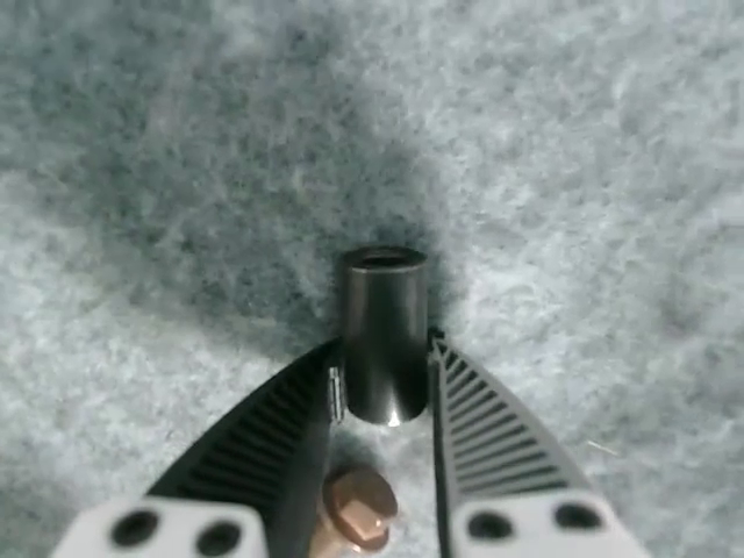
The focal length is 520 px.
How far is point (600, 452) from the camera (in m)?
0.130
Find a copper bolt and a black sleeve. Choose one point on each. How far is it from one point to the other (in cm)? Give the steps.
Copper bolt: at (357, 512), depth: about 11.9 cm
Black sleeve: at (384, 315), depth: about 10.1 cm
Offset in the image plane: about 4.6 cm
Depth offset = 11.9 - 10.1 = 1.8 cm
Total distance = sqrt(offset in the image plane^2 + depth offset^2) = sqrt(4.6^2 + 1.8^2) = 4.9 cm
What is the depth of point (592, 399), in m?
0.126
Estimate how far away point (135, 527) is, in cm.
7.1
